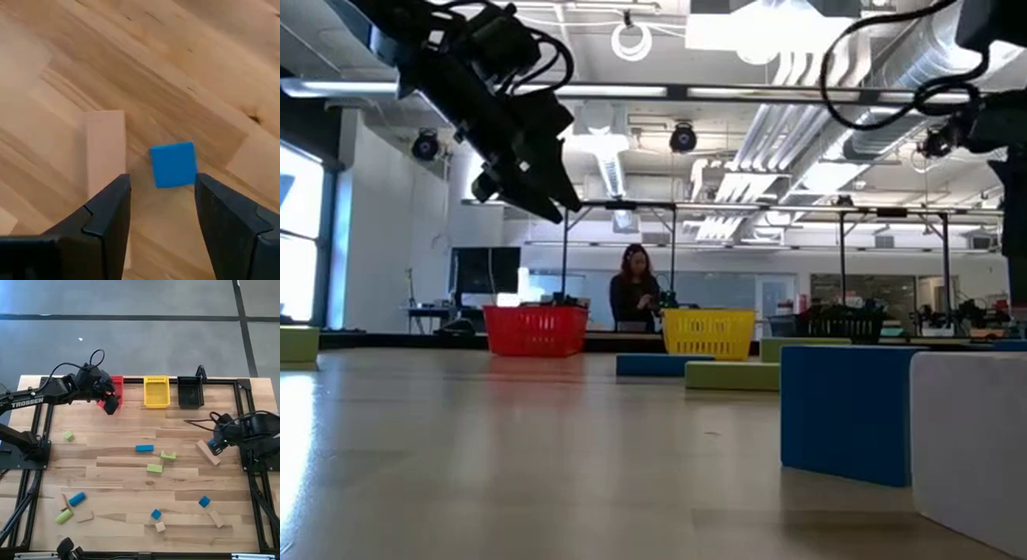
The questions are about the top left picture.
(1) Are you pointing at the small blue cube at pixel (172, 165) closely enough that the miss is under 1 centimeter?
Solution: no
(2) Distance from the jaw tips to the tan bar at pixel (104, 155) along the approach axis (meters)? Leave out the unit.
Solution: 0.103
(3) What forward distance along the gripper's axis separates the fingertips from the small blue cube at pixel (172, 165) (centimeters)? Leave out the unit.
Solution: 7.3
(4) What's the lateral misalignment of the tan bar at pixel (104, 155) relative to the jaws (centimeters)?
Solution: left: 4.1
